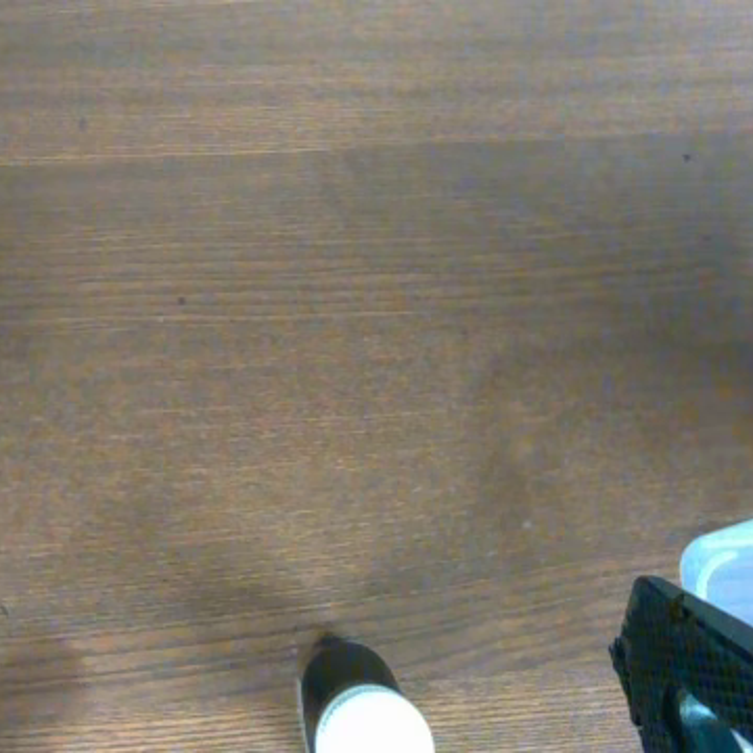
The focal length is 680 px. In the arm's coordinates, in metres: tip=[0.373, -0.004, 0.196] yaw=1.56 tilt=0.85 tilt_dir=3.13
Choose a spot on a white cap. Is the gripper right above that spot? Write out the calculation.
White cap: pixel (373, 722)
Spot straight below the gripper: (291, 649)
Gap right in the picture: about 0.021 m
Gap up in the picture: about -0.020 m
Picture right, in the arm's axes = (cos(yaw), sin(yaw)) = (cos(1.56), sin(1.56)) = (0.011, 1.000)
Picture up, in the arm's axes = (-sin(yaw), cos(yaw)) = (-1.000, 0.011)
Move = gap right * picture right + gap up * picture up = 0.021 * (0.011, 1.000) + (-0.020) * (-1.000, 0.011) = (0.020, 0.021) m
Target = tip + move = (0.373, -0.004) + (0.020, 0.021) = (0.393, 0.017) m
Distance to move = sqrt(0.020^2 + 0.021^2) = 0.029 m
Lined up (within 0.02 m)? 0.029 >= 0.02, so no
